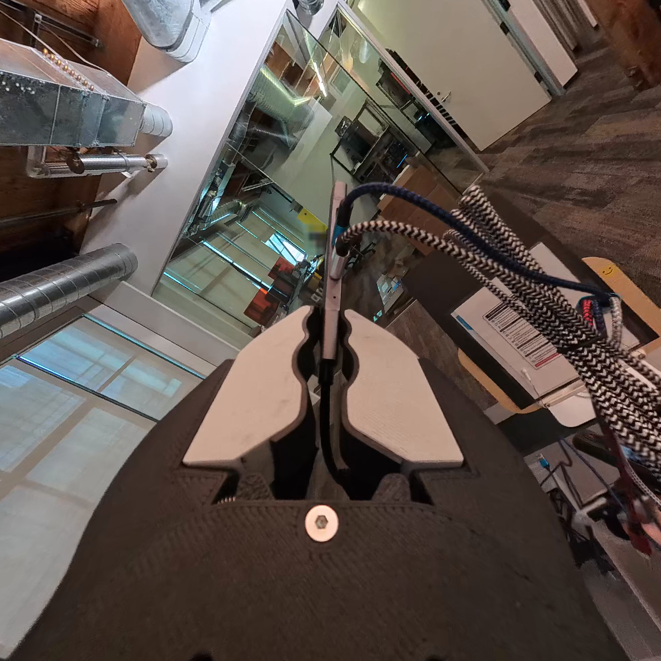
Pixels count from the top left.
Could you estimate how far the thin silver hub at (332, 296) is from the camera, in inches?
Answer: 4.9
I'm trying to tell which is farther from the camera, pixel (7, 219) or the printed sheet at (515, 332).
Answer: pixel (7, 219)
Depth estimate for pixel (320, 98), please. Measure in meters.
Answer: 4.646
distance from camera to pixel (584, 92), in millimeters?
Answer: 2741
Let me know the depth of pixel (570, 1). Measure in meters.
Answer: 3.036
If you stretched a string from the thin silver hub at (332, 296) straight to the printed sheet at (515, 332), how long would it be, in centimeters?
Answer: 64.4
